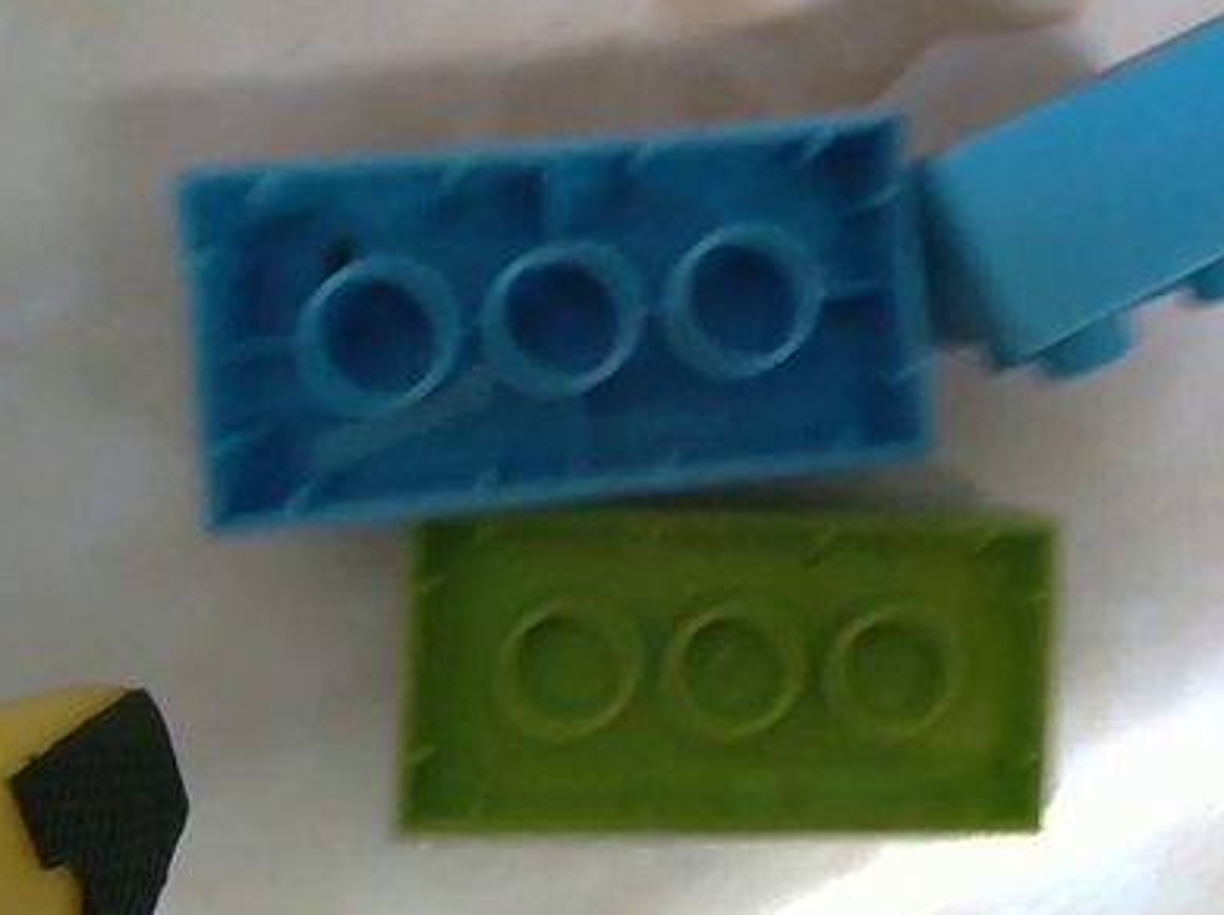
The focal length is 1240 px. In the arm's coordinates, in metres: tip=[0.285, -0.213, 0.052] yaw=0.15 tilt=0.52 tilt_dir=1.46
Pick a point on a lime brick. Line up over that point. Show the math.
Lime brick: pixel (728, 668)
Where the gripper would land: (719, 665)
Error right in the picture ≈ 0.001 m
Error up in the picture ≈ -0.001 m
Picture right, in the arm's axes = (cos(yaw), sin(yaw)) = (cos(0.15), sin(0.15)) = (0.989, 0.149)
Picture up, in the arm's axes = (-sin(yaw), cos(yaw)) = (-0.149, 0.989)
Move = error right · picture right + error up · picture up = 0.001 · (0.989, 0.149) + (-0.001) · (-0.149, 0.989) = (0.001, -0.001) m
Target = tip + move = (0.285, -0.213) + (0.001, -0.001) = (0.286, -0.214) m
Length of the move = √(0.001² + (-0.001)²) = 0.001 m
Lined up to begin with (within 0.02 m)? 0.001 < 0.02, so yes
